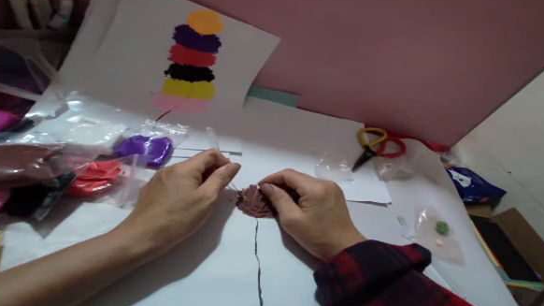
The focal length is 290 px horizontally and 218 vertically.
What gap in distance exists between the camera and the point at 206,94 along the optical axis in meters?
0.460

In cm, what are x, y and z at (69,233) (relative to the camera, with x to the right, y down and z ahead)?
(-16.7, 8.4, 28.9)

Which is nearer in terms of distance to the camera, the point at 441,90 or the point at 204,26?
the point at 204,26

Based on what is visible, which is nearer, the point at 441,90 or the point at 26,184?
the point at 26,184

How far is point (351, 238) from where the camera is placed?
29.8cm

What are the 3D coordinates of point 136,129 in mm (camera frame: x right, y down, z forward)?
(-162, -41, 374)

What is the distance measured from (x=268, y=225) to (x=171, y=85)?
29.2 centimetres

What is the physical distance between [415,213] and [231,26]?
42.9cm

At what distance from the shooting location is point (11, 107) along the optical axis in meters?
0.351

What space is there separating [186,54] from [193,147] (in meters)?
0.195

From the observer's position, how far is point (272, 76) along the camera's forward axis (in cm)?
47.4

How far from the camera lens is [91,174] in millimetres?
313

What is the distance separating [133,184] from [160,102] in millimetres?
174

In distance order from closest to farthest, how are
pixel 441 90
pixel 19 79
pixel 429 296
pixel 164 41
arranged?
1. pixel 429 296
2. pixel 19 79
3. pixel 164 41
4. pixel 441 90

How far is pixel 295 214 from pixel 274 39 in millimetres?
327

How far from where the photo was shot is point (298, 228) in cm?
29.7

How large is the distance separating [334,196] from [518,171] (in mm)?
1488

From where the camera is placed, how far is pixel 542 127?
122.8 centimetres

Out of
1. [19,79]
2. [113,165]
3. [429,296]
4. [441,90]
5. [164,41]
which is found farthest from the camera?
[441,90]

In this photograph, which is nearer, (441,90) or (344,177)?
(344,177)

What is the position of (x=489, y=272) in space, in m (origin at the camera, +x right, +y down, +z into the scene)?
(0.249, 0.177, 0.358)

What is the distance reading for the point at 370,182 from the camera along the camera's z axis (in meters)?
0.420

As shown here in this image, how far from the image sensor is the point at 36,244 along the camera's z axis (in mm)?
276
